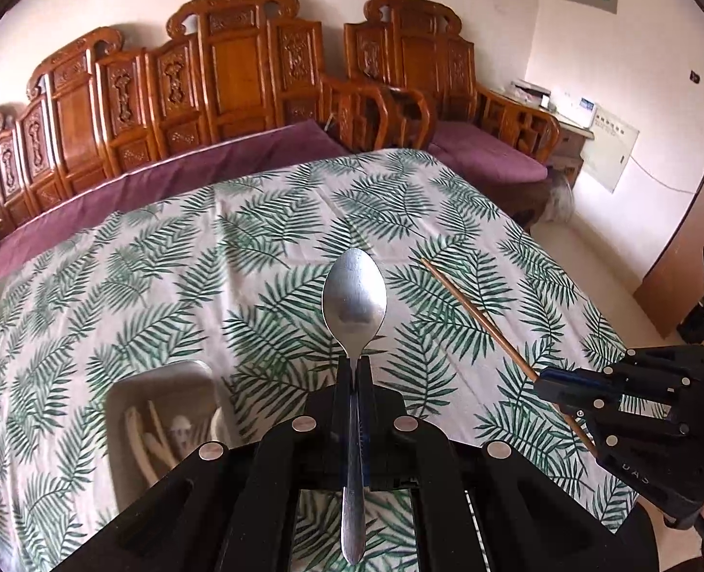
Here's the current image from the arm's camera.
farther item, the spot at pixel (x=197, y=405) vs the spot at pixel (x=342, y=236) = The spot at pixel (x=342, y=236).
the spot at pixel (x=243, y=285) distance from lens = 35.9 cm.
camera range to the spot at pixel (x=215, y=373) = 27.8 cm.
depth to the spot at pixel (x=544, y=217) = 139.8 cm.
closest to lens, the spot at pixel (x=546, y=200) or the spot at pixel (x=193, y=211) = The spot at pixel (x=193, y=211).
